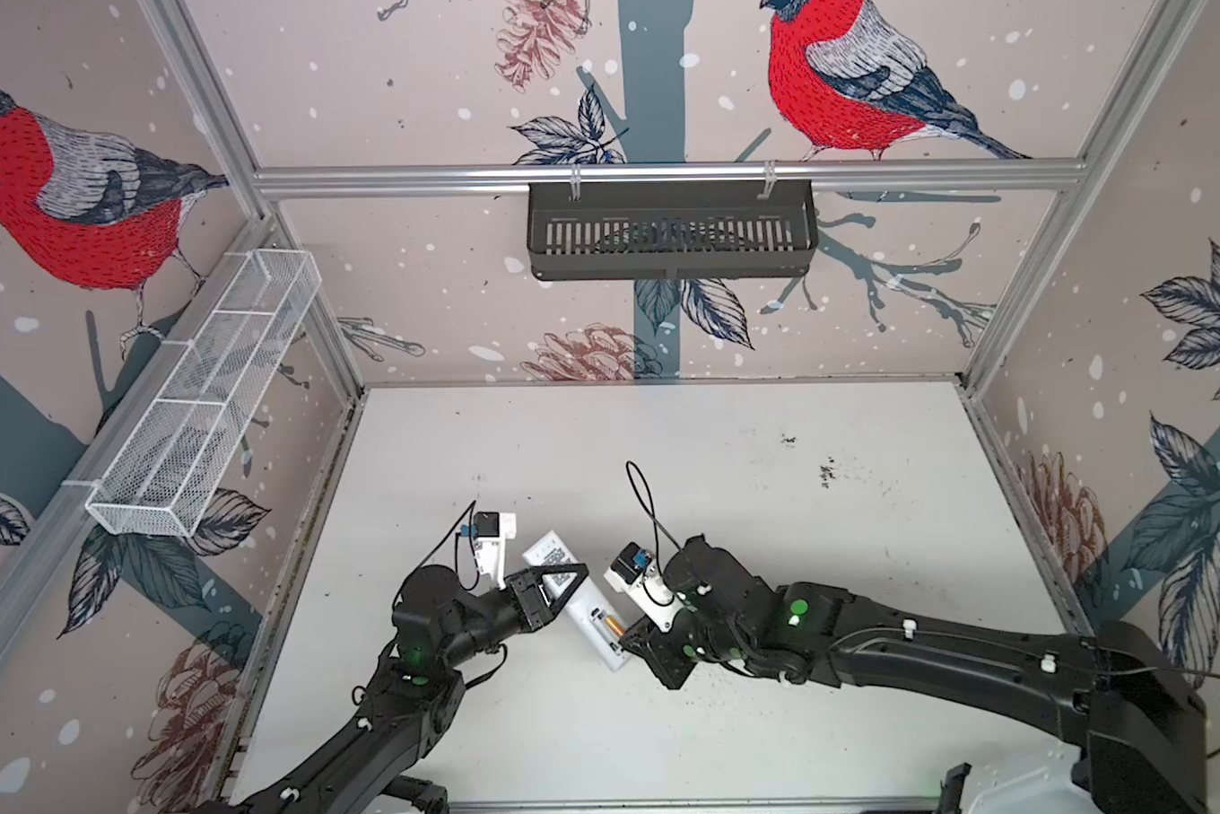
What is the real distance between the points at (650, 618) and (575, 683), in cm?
26.4
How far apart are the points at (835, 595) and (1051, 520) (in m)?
0.695
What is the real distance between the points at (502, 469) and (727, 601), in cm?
61.6
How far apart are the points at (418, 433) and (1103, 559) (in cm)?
110.8
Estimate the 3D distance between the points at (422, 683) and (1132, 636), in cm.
60.0
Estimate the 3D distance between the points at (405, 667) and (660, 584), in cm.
41.1
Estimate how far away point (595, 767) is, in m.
0.818
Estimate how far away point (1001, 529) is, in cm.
103.4
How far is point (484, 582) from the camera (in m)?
0.755
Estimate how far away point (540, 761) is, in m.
0.838
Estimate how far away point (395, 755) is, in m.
0.578
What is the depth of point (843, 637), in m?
0.538
